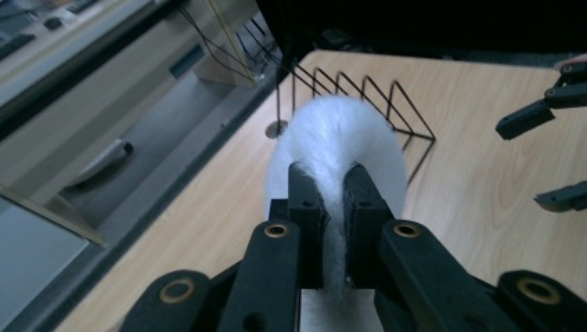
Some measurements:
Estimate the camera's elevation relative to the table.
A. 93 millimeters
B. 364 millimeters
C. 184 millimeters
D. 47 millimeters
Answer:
B. 364 millimeters
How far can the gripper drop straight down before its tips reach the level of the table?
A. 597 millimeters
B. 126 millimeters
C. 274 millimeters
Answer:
C. 274 millimeters
